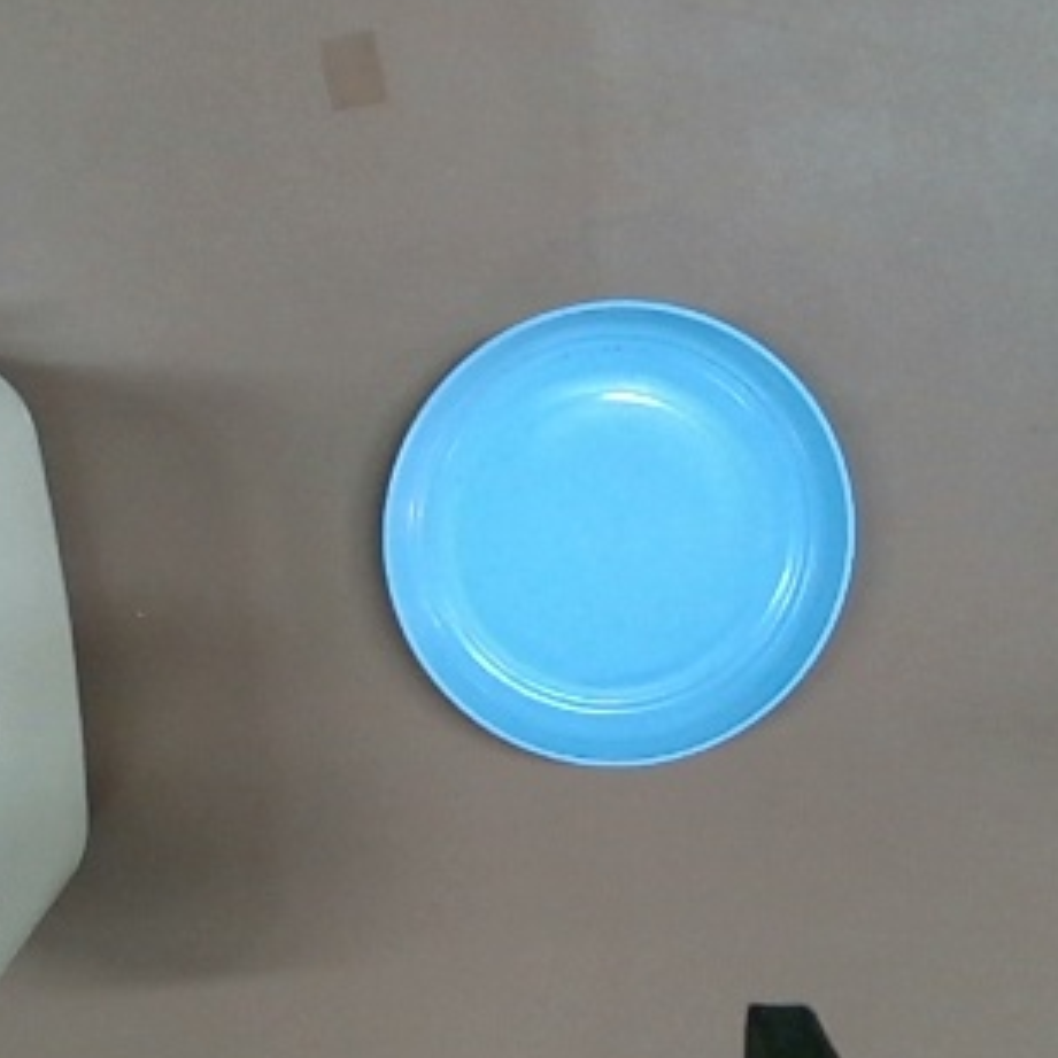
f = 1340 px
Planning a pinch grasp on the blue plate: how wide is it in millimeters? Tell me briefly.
Looks like 198 millimetres.
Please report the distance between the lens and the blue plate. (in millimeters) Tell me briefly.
About 574 millimetres.
